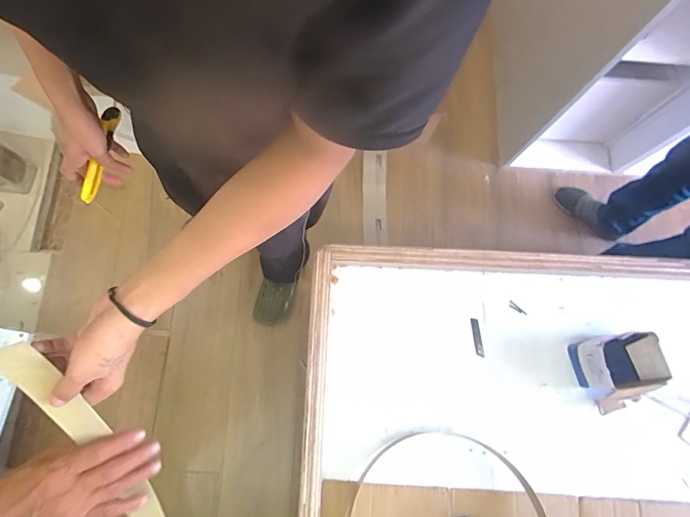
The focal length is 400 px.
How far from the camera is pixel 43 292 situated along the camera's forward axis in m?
1.20

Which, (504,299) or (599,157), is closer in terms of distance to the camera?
(504,299)

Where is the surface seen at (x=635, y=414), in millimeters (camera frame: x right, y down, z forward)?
(603, 324, 863)

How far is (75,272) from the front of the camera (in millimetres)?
1254

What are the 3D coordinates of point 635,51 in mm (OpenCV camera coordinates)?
(736, -526, 1053)

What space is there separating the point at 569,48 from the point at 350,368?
105.3 centimetres

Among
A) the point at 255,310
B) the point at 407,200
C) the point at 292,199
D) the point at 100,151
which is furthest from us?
the point at 407,200

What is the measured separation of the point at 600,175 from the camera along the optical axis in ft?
4.63

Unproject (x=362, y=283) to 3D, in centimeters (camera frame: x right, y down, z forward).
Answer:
(3.9, 5.7, 91.6)

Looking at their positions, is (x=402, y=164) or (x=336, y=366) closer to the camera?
(x=336, y=366)

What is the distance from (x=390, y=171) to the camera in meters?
1.38

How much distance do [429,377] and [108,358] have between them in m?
0.67

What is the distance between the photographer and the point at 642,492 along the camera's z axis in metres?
0.84

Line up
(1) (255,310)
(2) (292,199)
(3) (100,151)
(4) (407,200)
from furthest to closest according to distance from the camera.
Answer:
(4) (407,200) > (1) (255,310) > (3) (100,151) > (2) (292,199)

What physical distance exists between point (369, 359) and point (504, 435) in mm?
309

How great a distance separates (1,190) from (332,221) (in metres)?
1.07

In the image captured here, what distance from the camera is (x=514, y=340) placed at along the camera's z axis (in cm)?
88.6

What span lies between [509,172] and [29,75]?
5.686 ft

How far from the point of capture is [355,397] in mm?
844

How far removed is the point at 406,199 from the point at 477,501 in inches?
35.05

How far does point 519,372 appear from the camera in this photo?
869mm

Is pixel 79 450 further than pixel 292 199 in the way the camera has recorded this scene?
Yes

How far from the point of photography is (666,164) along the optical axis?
3.332ft
